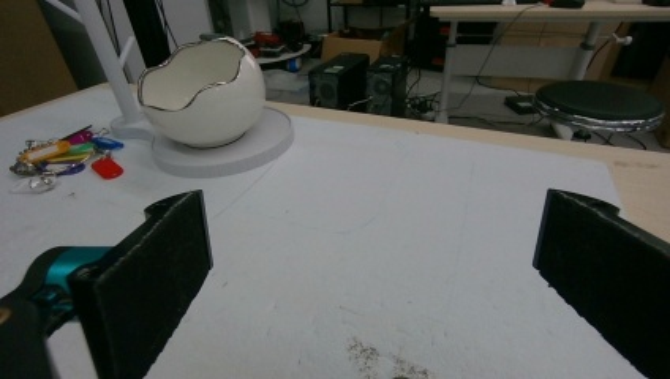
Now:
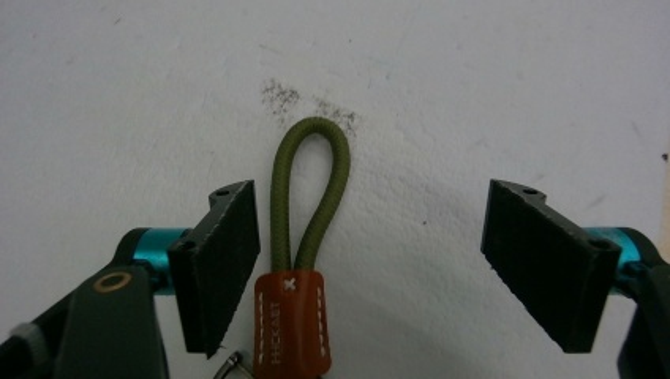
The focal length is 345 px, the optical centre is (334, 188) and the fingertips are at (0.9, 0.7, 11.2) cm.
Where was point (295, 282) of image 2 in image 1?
out of view
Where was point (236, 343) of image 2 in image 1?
out of view
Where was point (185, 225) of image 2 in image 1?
out of view
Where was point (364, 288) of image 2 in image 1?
out of view
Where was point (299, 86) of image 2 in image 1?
[377, 343]
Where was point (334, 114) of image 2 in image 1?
[410, 370]
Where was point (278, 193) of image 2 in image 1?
out of view
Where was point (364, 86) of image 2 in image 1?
[428, 343]
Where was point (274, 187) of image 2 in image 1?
out of view
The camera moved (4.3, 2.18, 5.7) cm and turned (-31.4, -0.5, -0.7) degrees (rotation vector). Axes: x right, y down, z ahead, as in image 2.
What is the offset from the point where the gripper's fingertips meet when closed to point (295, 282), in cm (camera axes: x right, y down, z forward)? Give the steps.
Same point in image 1: out of view, so can't triangulate
Depth ≈ 11.6 cm
Right of the camera = (x - centre x) × depth / focal length = (295 - 334) × 11.6 / 345 = -1.3 cm
Down from the camera = (y - centre y) × depth / focal length = (282 - 188) × 11.6 / 345 = 3.2 cm
From the fingertips = (right, down, depth) - fingertips = (-1.3, 3.2, 11.6) - (0.9, 0.7, 11.2) = (-2.2, 2.5, 0.4) cm
Between the fingers? no
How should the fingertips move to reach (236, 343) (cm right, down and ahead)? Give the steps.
Same point in image 1: out of view, so can't triangulate
Depth ≈ 12.2 cm
Right of the camera = (x - centre x) × depth / focal length = (236 - 334) × 12.2 / 345 = -3.5 cm
Down from the camera = (y - centre y) × depth / focal length = (343 - 188) × 12.2 / 345 = 5.5 cm
From the fingertips = (right, down, depth) - fingertips = (-3.5, 5.5, 12.2) - (0.9, 0.7, 11.2) = (-4.4, 4.8, 1.0) cm
Between the fingers? no
